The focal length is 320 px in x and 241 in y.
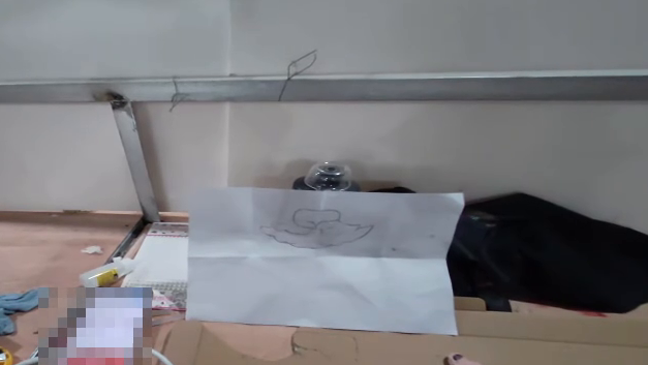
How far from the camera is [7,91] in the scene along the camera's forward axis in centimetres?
36.2

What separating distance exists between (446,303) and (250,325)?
8.67 inches

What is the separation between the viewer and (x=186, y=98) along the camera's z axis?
0.412 meters

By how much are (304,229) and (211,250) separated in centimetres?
11.2

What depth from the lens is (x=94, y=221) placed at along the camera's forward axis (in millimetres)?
494

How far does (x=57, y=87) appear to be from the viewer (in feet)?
1.210

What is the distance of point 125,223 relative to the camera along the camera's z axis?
49.4 cm

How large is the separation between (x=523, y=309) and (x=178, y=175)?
51.4 centimetres

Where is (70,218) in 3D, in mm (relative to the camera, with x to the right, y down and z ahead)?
(-459, 76, 490)

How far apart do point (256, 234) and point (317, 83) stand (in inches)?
9.32

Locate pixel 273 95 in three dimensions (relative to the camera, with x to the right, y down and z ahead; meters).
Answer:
(-0.063, -0.133, 0.420)

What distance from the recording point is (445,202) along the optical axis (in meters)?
0.413

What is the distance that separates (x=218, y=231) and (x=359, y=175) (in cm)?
25.0

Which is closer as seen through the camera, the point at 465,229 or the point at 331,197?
the point at 331,197

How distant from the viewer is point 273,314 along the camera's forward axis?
349 mm

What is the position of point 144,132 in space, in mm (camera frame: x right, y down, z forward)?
(-260, -103, 452)

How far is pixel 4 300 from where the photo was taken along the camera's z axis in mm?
278

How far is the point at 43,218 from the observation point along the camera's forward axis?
0.483 metres

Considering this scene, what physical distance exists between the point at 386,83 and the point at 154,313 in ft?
1.461

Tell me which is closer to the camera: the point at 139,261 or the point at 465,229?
the point at 139,261
